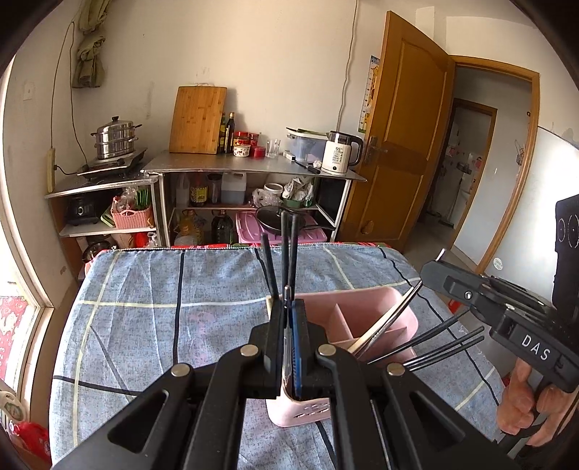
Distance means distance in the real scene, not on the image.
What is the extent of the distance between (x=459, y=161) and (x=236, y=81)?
3553mm

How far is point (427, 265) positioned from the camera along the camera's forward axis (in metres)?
0.13

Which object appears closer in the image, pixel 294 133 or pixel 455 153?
pixel 294 133

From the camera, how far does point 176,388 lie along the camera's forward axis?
5.6 cm

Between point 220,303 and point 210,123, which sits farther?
point 210,123

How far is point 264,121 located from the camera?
126.7 cm

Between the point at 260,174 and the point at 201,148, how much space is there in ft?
1.47

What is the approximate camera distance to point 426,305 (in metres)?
0.41

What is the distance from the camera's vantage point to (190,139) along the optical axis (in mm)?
1138

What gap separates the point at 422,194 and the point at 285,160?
118.5 cm

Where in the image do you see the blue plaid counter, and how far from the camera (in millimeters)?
(145,325), 276 millimeters

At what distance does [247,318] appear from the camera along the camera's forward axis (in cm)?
33.0

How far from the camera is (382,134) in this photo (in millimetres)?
1172

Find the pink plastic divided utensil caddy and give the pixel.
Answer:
(362, 311)

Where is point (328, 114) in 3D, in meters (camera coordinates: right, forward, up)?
(0.299, 1.344, 0.950)

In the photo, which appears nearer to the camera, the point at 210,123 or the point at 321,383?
the point at 321,383

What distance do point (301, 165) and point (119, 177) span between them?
3.198ft

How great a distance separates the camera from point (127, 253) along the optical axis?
0.39m

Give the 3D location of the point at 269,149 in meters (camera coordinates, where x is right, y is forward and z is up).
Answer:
(-0.106, 1.280, 0.617)
